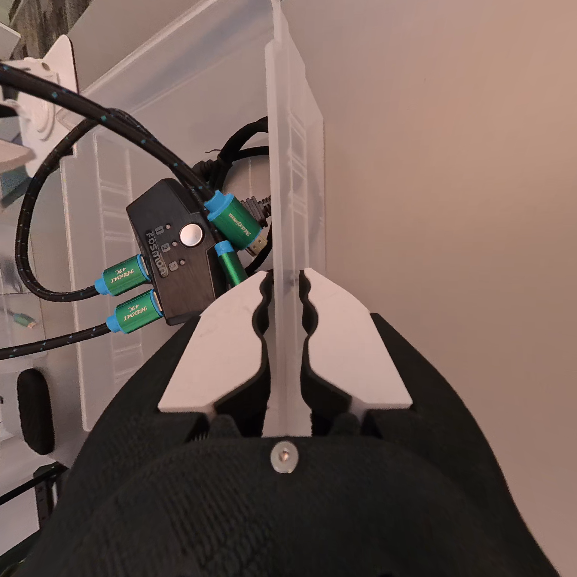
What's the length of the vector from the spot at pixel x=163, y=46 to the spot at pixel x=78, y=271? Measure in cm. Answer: 18.5 cm
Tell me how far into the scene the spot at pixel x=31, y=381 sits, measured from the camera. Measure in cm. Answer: 51.6 cm
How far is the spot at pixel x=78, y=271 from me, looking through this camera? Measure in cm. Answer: 21.6 cm
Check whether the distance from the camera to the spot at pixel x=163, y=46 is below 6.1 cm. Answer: no
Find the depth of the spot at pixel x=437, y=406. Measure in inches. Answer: 2.5 in
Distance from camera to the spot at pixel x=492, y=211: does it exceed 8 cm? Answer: yes
